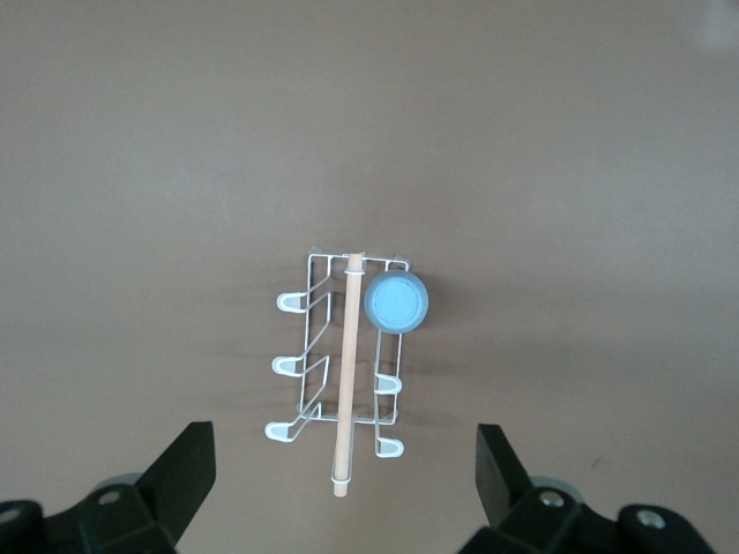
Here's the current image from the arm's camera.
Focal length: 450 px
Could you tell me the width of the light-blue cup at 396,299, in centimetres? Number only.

6.5

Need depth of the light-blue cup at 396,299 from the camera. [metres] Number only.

0.454

